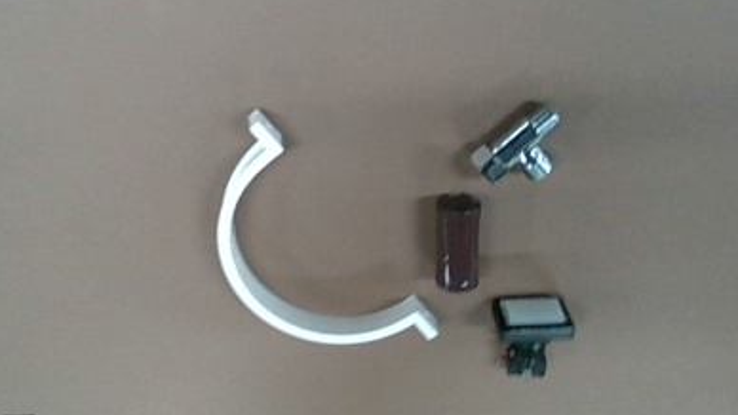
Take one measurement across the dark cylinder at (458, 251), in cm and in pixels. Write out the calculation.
True size ≈ 6.4 cm
Edges: (458, 195), (458, 290)
Apparent size = 290 − 195 = 95 px
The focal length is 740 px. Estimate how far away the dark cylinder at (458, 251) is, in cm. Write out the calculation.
Depth = focal length × true size ÷ apparent size = 740 × 6.4 ÷ 95 = 49.9 cm
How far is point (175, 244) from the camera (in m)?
0.514
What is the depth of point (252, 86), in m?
0.470
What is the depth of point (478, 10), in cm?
44.9
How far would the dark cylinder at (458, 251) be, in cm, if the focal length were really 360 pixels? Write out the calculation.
Depth = focal length × true size ÷ apparent size = 360 × 6.4 ÷ 95 = 24.3 cm
